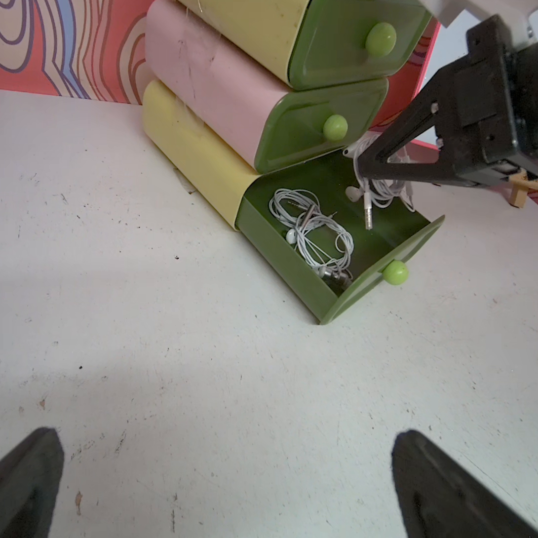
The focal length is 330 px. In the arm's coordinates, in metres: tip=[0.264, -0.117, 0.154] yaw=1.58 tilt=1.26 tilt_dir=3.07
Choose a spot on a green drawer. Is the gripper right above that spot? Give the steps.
Green drawer: at (254, 224)
Where the gripper would land: (178, 532)
Error right in the image ≈ 0.044 m
Error up in the image ≈ 0.226 m
Image right, in the arm's axes = (cos(yaw), sin(yaw)) = (cos(1.58), sin(1.58)) = (-0.009, 1.000)
Image up, in the arm's axes = (-sin(yaw), cos(yaw)) = (-1.000, -0.009)
Move = error right × image right + error up × image up = 0.044 × (-0.009, 1.000) + 0.226 × (-1.000, -0.009) = (-0.226, 0.042) m
Target = tip + move = (0.264, -0.117) + (-0.226, 0.042) = (0.038, -0.075) m
Length of the move = √((-0.226)² + 0.042²) = 0.230 m
Lined up (within 0.02 m)? 0.230 ≥ 0.02, so no
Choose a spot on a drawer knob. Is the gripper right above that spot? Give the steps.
Drawer knob: at (382, 37)
Where the gripper would land: (178, 532)
Error right in the image ≈ 0.108 m
Error up in the image ≈ 0.274 m
Image right, in the arm's axes = (cos(yaw), sin(yaw)) = (cos(1.58), sin(1.58)) = (-0.009, 1.000)
Image up, in the arm's axes = (-sin(yaw), cos(yaw)) = (-1.000, -0.009)
Move = error right × image right + error up × image up = 0.108 × (-0.009, 1.000) + 0.274 × (-1.000, -0.009) = (-0.275, 0.106) m
Target = tip + move = (0.264, -0.117) + (-0.275, 0.106) = (-0.011, -0.011) m
Length of the move = √((-0.275)² + 0.106²) = 0.295 m
Lined up (within 0.02 m)? 0.295 ≥ 0.02, so no
